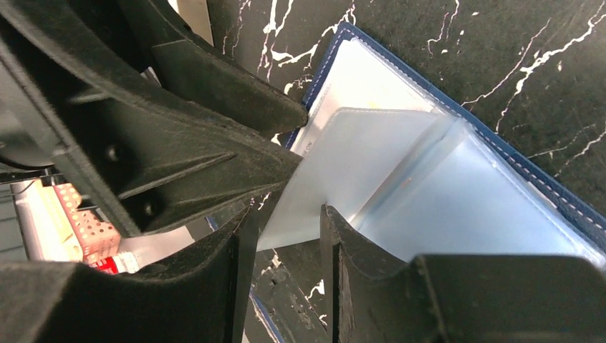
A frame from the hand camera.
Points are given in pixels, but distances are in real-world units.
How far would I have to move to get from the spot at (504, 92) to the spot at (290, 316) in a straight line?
About 0.221 meters.
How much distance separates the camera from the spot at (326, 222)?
About 0.117 meters.
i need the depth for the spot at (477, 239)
About 0.129 meters.
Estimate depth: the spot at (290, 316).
About 0.255 meters.
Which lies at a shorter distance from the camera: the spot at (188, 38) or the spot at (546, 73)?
The spot at (546, 73).
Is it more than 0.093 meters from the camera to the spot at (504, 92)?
Yes.
